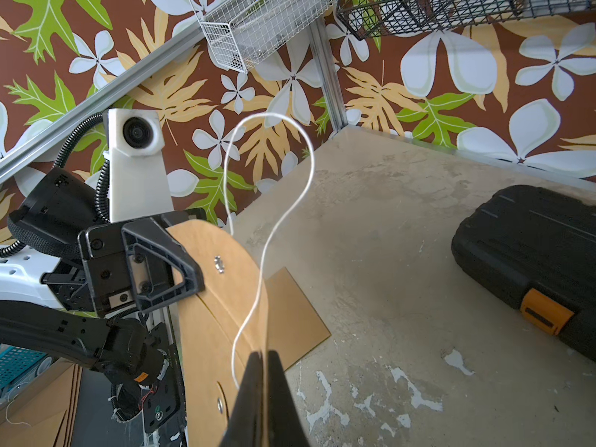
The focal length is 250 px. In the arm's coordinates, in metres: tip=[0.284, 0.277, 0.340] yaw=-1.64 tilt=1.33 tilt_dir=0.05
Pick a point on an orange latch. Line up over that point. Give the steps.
Orange latch: at (545, 311)
Going straight down, the gripper lands: below the picture
Error right in the picture ≈ 0.226 m
Error up in the picture ≈ 0.116 m
Picture right, in the arm's axes = (cos(yaw), sin(yaw)) = (cos(-1.64), sin(-1.64)) = (-0.069, -0.998)
Picture up, in the arm's axes = (-sin(yaw), cos(yaw)) = (0.998, -0.069)
Move = error right · picture right + error up · picture up = 0.226 · (-0.069, -0.998) + 0.116 · (0.998, -0.069) = (0.100, -0.234) m
Target = tip + move = (0.284, 0.277) + (0.100, -0.234) = (0.384, 0.043) m
Length of the move = √(0.100² + (-0.234)²) = 0.254 m
Lined up to begin with (within 0.02 m)? 0.254 ≥ 0.02, so no
